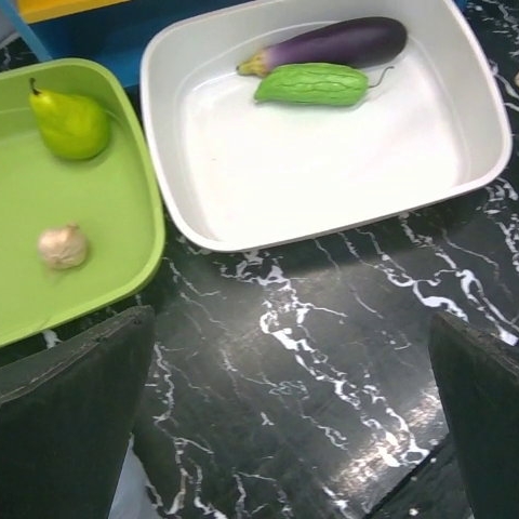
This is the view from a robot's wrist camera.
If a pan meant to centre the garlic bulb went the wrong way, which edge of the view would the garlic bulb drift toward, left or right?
left

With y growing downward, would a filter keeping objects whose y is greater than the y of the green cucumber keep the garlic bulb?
yes

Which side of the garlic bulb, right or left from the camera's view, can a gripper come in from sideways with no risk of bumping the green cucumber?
left

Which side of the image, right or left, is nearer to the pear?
left

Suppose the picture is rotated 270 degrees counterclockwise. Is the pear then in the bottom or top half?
top

